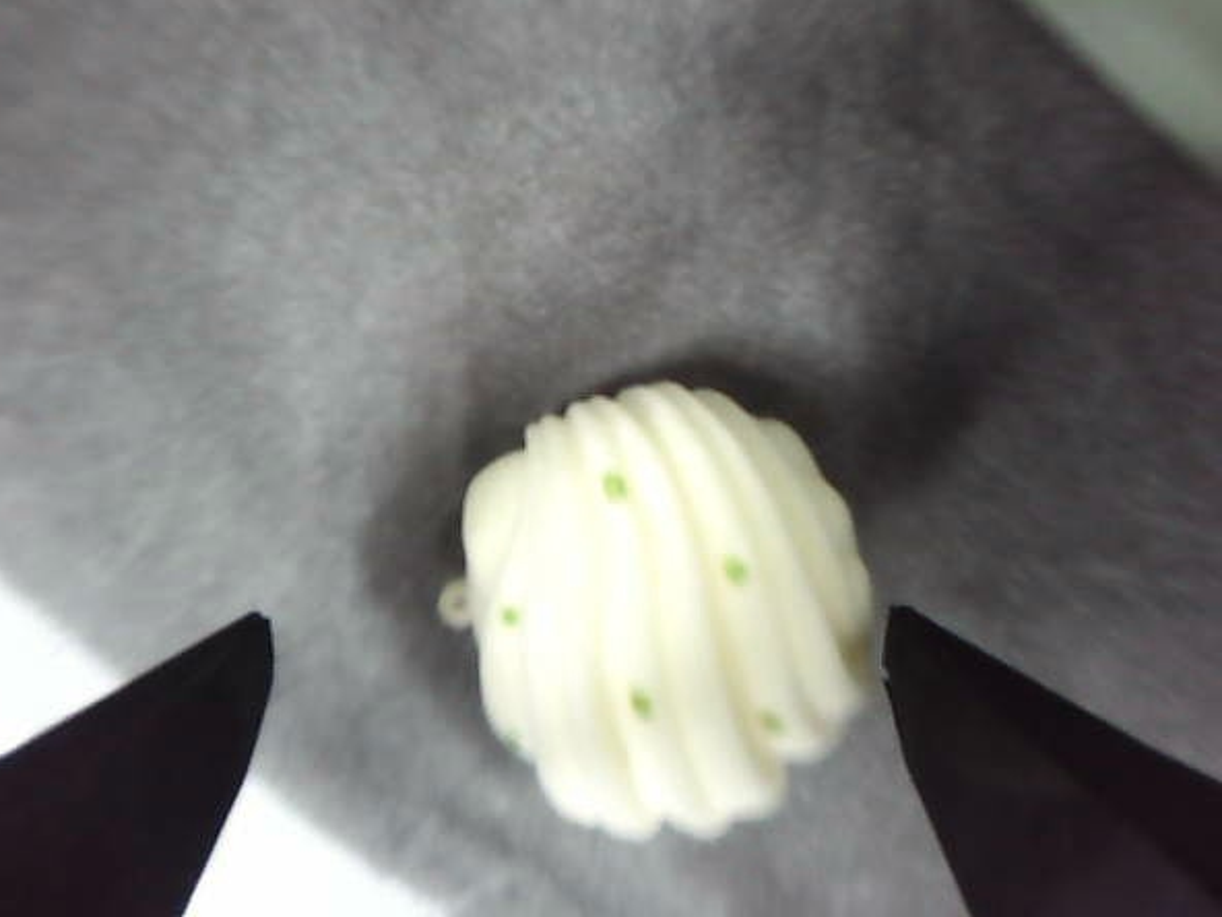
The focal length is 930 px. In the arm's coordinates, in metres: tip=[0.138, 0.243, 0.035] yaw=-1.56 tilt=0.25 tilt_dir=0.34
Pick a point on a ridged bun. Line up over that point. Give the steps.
Ridged bun: pixel (665, 597)
Spot straight below the gripper: (585, 642)
Error right in the image ≈ 0.010 m
Error up in the image ≈ 0.012 m
Image right, in the arm's axes = (cos(yaw), sin(yaw)) = (cos(-1.56), sin(-1.56)) = (0.011, -1.000)
Image up, in the arm's axes = (-sin(yaw), cos(yaw)) = (1.000, 0.011)
Move = error right × image right + error up × image up = 0.010 × (0.011, -1.000) + 0.012 × (1.000, 0.011) = (0.012, -0.010) m
New position = tip + move = (0.138, 0.243) + (0.012, -0.010) = (0.150, 0.233) m
Length of the move = √(0.012² + (-0.010)²) = 0.016 m
Lined up before the move (within 0.02 m)? 0.016 < 0.02, so yes
